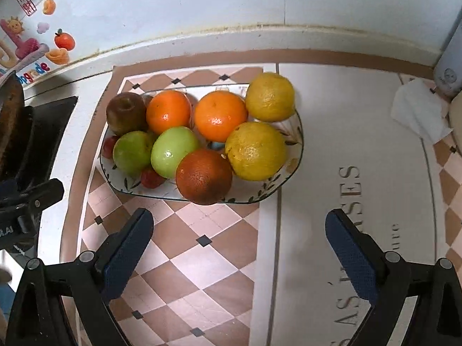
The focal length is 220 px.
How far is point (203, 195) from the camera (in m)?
0.195
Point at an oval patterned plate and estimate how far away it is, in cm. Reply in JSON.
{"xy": [244, 192], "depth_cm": 23.1}
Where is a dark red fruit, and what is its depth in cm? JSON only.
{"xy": [150, 179], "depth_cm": 24.1}
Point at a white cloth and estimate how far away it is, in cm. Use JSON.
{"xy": [417, 109], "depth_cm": 25.0}
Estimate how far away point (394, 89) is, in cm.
28.3
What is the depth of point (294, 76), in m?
0.314
